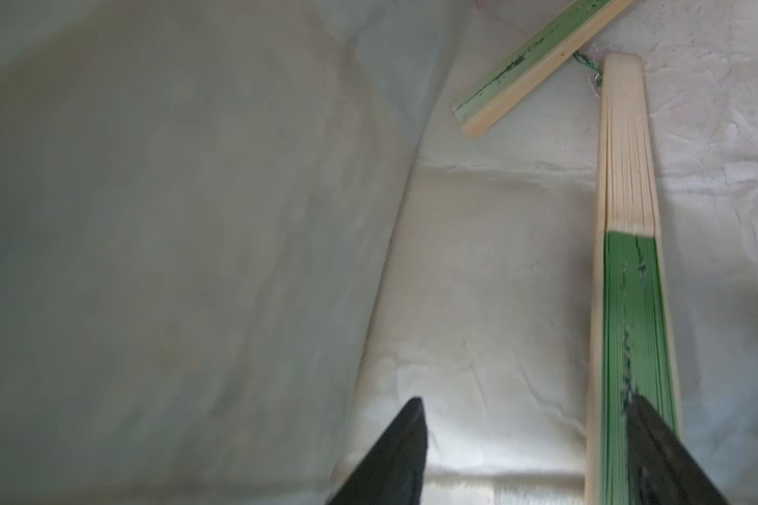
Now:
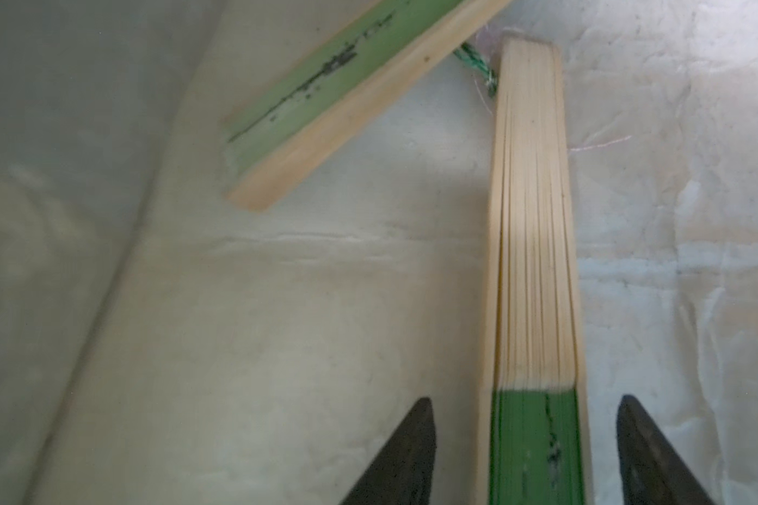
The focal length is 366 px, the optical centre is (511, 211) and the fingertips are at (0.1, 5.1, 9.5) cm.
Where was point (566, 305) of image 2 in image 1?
[647, 190]
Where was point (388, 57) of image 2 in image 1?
[541, 56]
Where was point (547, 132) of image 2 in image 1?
[633, 101]
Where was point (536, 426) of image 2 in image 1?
[631, 250]
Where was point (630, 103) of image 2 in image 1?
[690, 84]
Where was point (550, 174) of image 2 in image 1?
[636, 124]
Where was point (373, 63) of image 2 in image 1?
[533, 61]
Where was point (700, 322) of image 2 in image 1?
[743, 213]
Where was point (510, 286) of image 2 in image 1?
[613, 178]
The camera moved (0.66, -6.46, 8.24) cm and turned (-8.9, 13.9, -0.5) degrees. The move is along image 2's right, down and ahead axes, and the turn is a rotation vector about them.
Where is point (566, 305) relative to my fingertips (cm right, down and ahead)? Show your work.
In image 1: (647, 190)
Lens distortion: small
With the camera's turn undone = (647, 190) rotated by (8.9, -13.9, 0.5) degrees = (555, 135)
Disparity in y = 135 - 305 = -170 px
Pixels from centre = 135 - 211 = -76 px
Depth = (focal length * move down - pixels from centre * move ahead) / disparity = (366 * (-6.46) - (-76) * 8.24) / (-170) = (-2364.36 - (-626.24)) / (-170) = -1738.12 / (-170) = 10.2 cm
Right of the camera ≈ 1.5 cm
Down from the camera ≈ 2.4 cm
From the fingertips = (right, down, depth) - fingertips = (1.5, 2.4, 10.2) - (0.1, 5.1, 9.5) = (1.4, -2.7, 0.7) cm
Would closing now pinch that exact spot? no
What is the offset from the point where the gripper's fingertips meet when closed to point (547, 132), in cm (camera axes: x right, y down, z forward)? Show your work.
In image 1: (633, 101)
Lens distortion: small, but non-square pixels can throw off triangulation
Depth by eye ≈ 11.7 cm
Right of the camera = (x - centre x) * depth / focal length = (547 - 511) * 11.7 / 366 = 1.2 cm
Down from the camera = (y - centre y) * depth / focal length = (132 - 211) * 11.7 / 366 = -2.5 cm
From the fingertips = (right, down, depth) - fingertips = (1.2, -2.5, 11.7) - (0.1, 5.1, 9.5) = (1.1, -7.6, 2.2) cm
Would closing now pinch that exact spot? no
